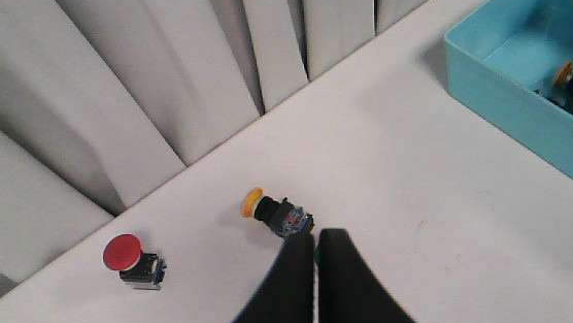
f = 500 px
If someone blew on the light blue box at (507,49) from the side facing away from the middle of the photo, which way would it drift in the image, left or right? left
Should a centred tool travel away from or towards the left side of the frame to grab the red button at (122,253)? towards
